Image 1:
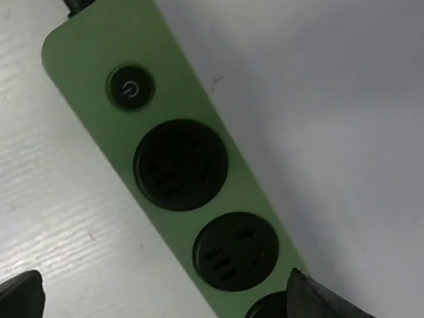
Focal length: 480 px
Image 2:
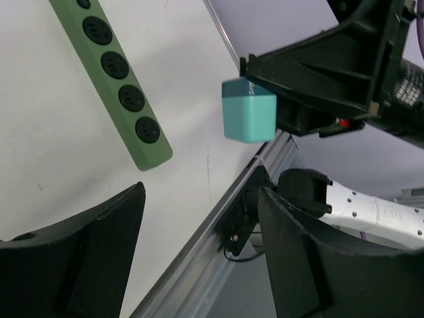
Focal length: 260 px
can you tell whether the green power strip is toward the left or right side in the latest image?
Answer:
left
